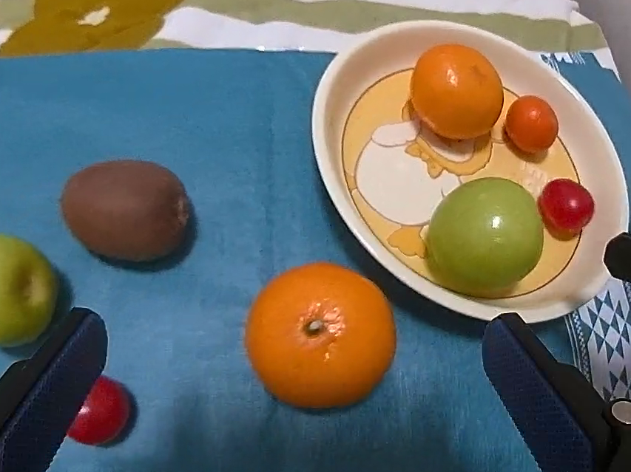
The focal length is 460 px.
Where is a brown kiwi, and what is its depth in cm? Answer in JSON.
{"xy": [129, 210], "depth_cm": 19.4}
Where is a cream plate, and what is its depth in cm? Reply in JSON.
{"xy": [387, 170], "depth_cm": 25.2}
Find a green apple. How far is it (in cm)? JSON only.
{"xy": [1, 281], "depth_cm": 15.9}
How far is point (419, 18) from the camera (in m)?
0.627
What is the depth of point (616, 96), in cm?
31.3
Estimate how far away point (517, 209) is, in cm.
18.8
